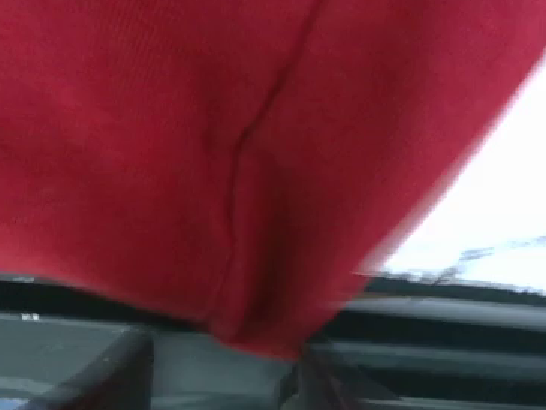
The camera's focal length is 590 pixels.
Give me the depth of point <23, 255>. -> 11.0 cm
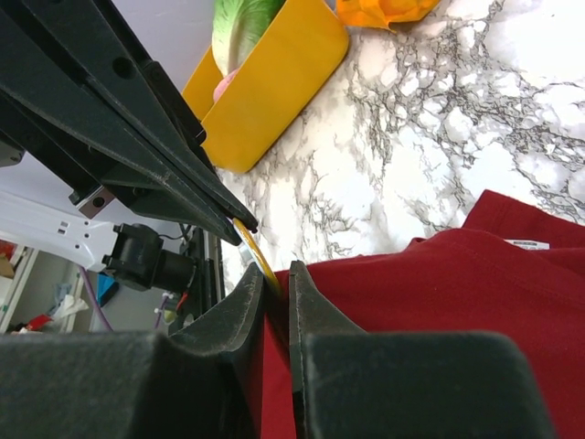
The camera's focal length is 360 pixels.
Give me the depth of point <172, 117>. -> 17.5 cm
